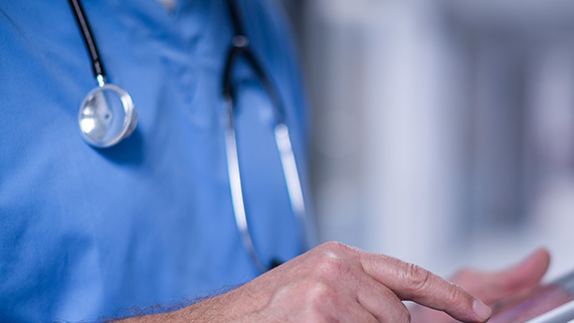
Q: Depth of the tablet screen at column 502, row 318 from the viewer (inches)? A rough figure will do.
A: Maybe 22 in.
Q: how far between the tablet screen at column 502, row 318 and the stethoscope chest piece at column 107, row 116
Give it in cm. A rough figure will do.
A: It comes to 28 cm.
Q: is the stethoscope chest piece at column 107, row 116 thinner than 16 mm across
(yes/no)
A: No.
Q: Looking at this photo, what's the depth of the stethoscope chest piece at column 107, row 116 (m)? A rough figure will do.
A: Approximately 0.53 m.
